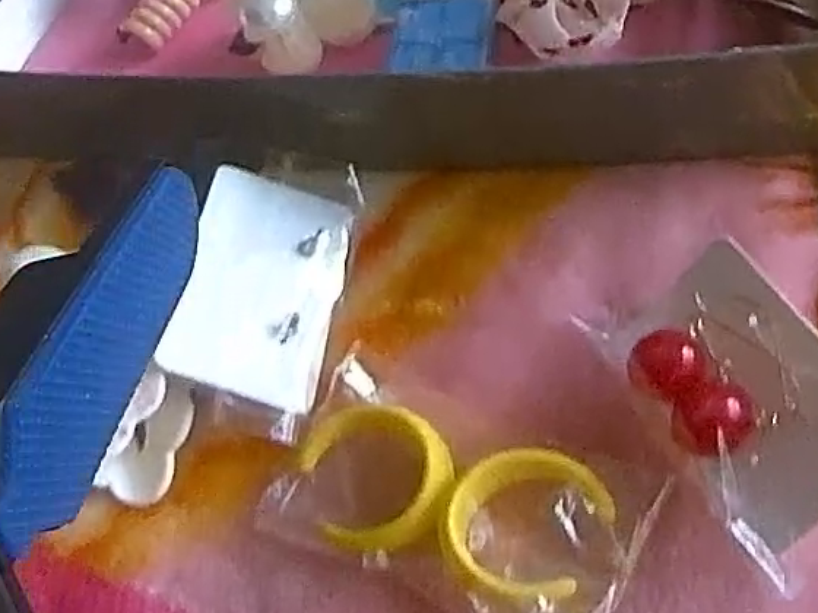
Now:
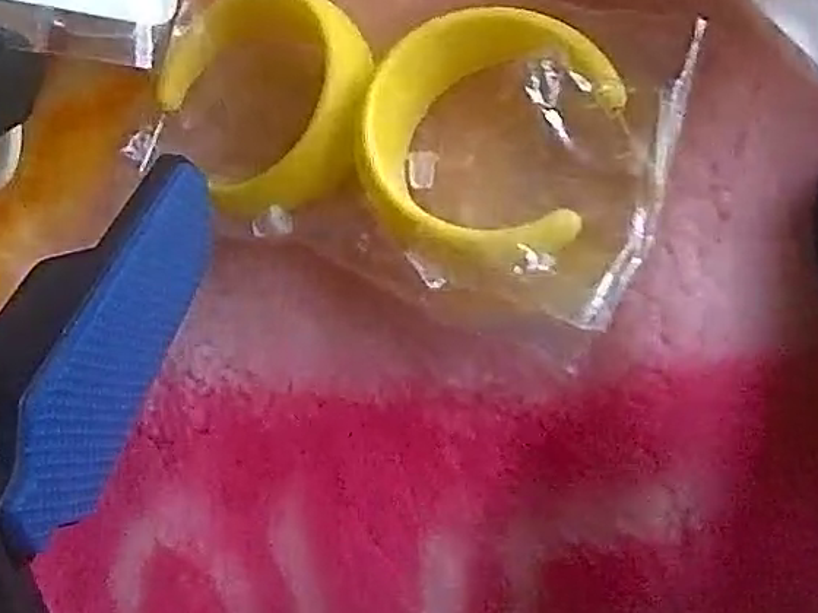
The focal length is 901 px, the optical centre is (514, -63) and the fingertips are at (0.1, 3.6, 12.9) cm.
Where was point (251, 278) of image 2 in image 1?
[353, 587]
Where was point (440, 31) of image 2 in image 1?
[502, 462]
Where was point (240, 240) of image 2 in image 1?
[349, 564]
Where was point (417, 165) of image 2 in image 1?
[476, 535]
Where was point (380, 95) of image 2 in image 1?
[459, 499]
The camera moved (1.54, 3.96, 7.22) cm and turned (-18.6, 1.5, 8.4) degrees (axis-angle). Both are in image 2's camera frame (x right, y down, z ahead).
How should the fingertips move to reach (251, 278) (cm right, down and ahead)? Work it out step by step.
In image 1: (353, 587)
Lens distortion: large, but it has little effect on this depth
Without the rotation = (353, 587) rotated by (18.6, -1.5, -8.4) degrees = (418, 233)
Disparity in x = 418 - 251 = 167 px
Pixels from centre = 418 - 514 = -96 px
Depth = (focal length * move right - pixels from centre * move ahead) / disparity = (901 * 1.54 - (-96) * 7.22) / 167 = (1387.54 - (-693.12)) / 167 = 2080.66 / 167 = 12.5 cm
Right of the camera: about -4.0 cm
Down from the camera: about 5.2 cm
Offset = (right, down, depth) - fingertips = (-4.0, 5.2, 12.5) - (0.1, 3.6, 12.9) = (-4.1, 1.6, -0.4) cm
Between the fingers? maybe
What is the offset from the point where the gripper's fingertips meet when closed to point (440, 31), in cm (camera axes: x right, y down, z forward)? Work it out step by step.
In image 1: (502, 462)
Lens distortion: too large to triangulate
Estimated depth: about 12.3 cm
Right of the camera = (x - centre x) * depth / focal length = (440 - 514) * 12.3 / 901 = -1.0 cm
Down from the camera = (y - centre y) * depth / focal length = (31 - (-63)) * 12.3 / 901 = 1.3 cm
Offset = (right, down, depth) - fingertips = (-1.0, 1.3, 12.3) - (0.1, 3.6, 12.9) = (-1.1, -2.3, -0.6) cm
Between the fingers? no
